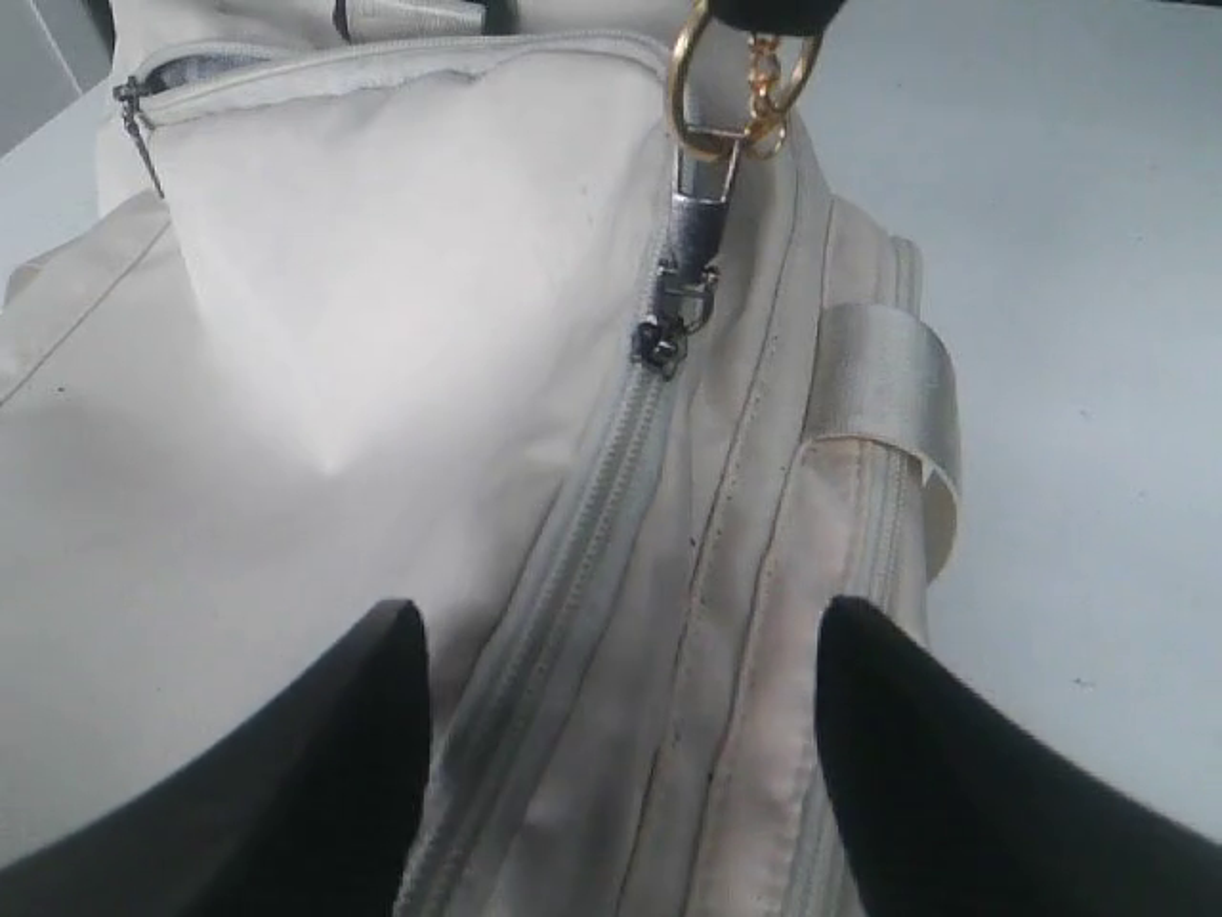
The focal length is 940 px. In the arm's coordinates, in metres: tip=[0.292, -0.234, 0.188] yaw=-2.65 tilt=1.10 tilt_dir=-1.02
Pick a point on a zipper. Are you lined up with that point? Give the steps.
Zipper: at (871, 581)
Spot straight below the gripper: (646, 792)
Error right in the picture ≈ 0.045 m
Error up in the picture ≈ 0.043 m
Picture right, in the arm's axes = (cos(yaw), sin(yaw)) = (cos(-2.65), sin(-2.65)) = (-0.882, -0.472)
Picture up, in the arm's axes = (-sin(yaw), cos(yaw)) = (0.472, -0.882)
Move = error right * picture right + error up * picture up = 0.045 * (-0.882, -0.472) + 0.043 * (0.472, -0.882) = (-0.019, -0.059) m
Target = tip + move = (0.292, -0.234) + (-0.019, -0.059) = (0.273, -0.293) m
Distance to move = sqrt((-0.019)^2 + (-0.059)^2) = 0.062 m
Lined up (within 0.02 m)? 0.062 >= 0.02, so no
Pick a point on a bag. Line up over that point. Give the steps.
Bag: at (440, 342)
Spot straight below the gripper: (646, 792)
Error right in the picture ≈ -0.048 m
Error up in the picture ≈ 0.111 m
Picture right, in the arm's axes = (cos(yaw), sin(yaw)) = (cos(-2.65), sin(-2.65)) = (-0.882, -0.472)
Picture up, in the arm's axes = (-sin(yaw), cos(yaw)) = (0.472, -0.882)
Move = error right * picture right + error up * picture up = -0.048 * (-0.882, -0.472) + 0.111 * (0.472, -0.882) = (0.095, -0.075) m
Target = tip + move = (0.292, -0.234) + (0.095, -0.075) = (0.387, -0.309) m
Distance to move = sqrt(0.095^2 + (-0.075)^2) = 0.121 m
Lined up before the move (within 0.02 m)? 0.121 >= 0.02, so no
